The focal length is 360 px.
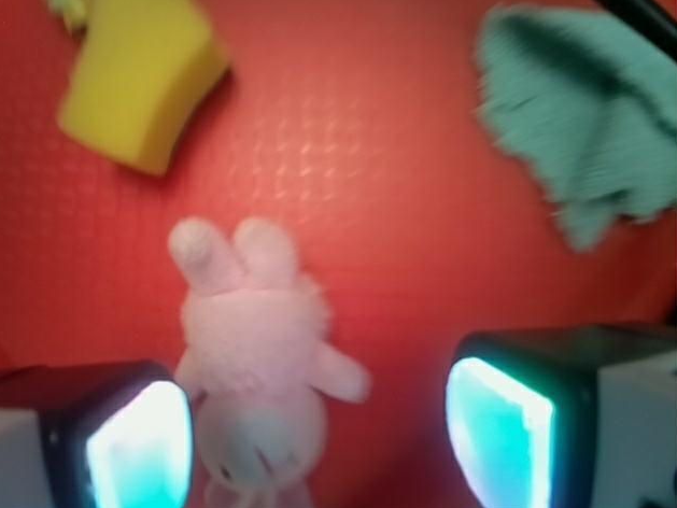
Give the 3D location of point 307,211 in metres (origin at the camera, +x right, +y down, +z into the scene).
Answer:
(-0.011, -0.015, 0.121)

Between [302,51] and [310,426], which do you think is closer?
[310,426]

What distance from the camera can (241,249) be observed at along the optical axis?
9.1 cm

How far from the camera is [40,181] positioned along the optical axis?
0.119m

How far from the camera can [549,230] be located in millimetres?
123

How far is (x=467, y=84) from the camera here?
12.4 cm

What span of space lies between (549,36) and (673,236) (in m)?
0.086

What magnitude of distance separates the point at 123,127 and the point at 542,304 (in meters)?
0.143

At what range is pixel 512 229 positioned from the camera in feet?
0.404

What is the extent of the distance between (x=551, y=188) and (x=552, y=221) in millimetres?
11

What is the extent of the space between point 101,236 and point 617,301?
185 millimetres

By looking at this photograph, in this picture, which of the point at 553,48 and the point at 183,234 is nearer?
the point at 183,234

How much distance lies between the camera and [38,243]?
0.390 ft

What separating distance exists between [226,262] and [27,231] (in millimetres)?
92

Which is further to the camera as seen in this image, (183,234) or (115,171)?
(115,171)

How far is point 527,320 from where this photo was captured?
12.2cm

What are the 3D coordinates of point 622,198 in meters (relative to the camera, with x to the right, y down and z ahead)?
(0.099, -0.019, 0.120)

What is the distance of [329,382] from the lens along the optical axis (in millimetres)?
96

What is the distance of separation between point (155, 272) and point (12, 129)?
8.2cm

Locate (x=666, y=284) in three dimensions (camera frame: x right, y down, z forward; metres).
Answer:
(0.121, 0.011, 0.123)

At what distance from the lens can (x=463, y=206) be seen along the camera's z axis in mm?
123
